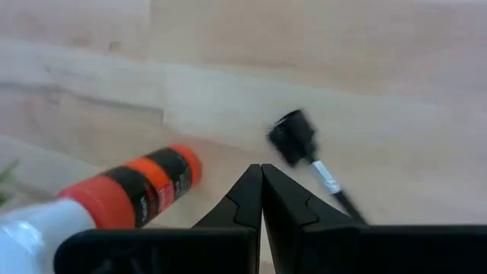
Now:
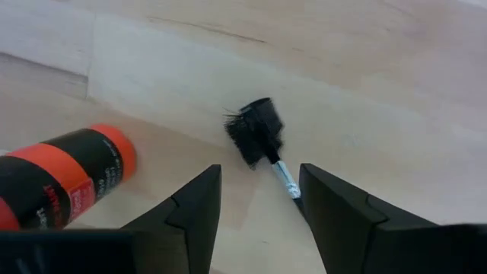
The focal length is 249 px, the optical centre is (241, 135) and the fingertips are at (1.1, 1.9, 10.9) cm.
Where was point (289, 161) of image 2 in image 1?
[324, 161]
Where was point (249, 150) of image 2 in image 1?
[289, 154]
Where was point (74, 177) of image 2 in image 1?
[161, 179]
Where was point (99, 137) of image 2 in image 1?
[174, 152]
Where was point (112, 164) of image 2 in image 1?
[183, 172]
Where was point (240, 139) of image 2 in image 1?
[280, 146]
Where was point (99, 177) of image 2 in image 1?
[176, 180]
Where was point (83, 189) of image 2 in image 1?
[166, 188]
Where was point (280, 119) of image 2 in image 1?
[312, 126]
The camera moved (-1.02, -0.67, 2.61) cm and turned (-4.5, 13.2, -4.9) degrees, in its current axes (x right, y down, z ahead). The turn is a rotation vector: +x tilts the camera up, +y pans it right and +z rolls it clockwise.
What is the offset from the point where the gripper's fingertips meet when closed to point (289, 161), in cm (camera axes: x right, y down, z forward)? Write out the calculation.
In image 1: (324, 161)
Lens distortion: small
Corrected for the turn = (324, 161) rotated by (4.5, -13.2, 4.9) degrees = (262, 145)
Shift in x = 262 - 289 = -27 px
Pixels from centre = 262 - 241 = 21 px
Depth = (focal length * move right - pixels from centre * move ahead) / shift = (249 * (-1.02) - 21 * 2.61) / (-27) = (-253.98 - 54.81) / (-27) = -308.79 / (-27) = 11.4 cm
Right of the camera = (x - centre x) * depth / focal length = (289 - 241) * 11.4 / 249 = 2.2 cm
Down from the camera = (y - centre y) * depth / focal length = (161 - 135) * 11.4 / 249 = 1.2 cm
From the fingertips = (right, down, depth) - fingertips = (2.2, 1.2, 11.4) - (1.1, 1.9, 10.9) = (1.1, -0.7, 0.5) cm
Between the fingers? maybe
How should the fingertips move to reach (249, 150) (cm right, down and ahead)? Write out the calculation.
In image 1: (289, 154)
Lens distortion: small
Corrected for the turn = (289, 154) rotated by (4.5, -13.2, 4.9) degrees = (230, 136)
Shift in x = 230 - 249 = -19 px
Pixels from centre = 230 - 241 = -11 px
Depth = (focal length * move right - pixels from centre * move ahead) / shift = (249 * (-1.02) - (-11) * 2.61) / (-19) = (-253.98 - (-28.71)) / (-19) = -225.27 / (-19) = 11.9 cm
Right of the camera = (x - centre x) * depth / focal length = (249 - 241) * 11.9 / 249 = 0.4 cm
Down from the camera = (y - centre y) * depth / focal length = (150 - 135) * 11.9 / 249 = 0.7 cm
From the fingertips = (right, down, depth) - fingertips = (0.4, 0.7, 11.9) - (1.1, 1.9, 10.9) = (-0.7, -1.2, 1.0) cm
Between the fingers? maybe
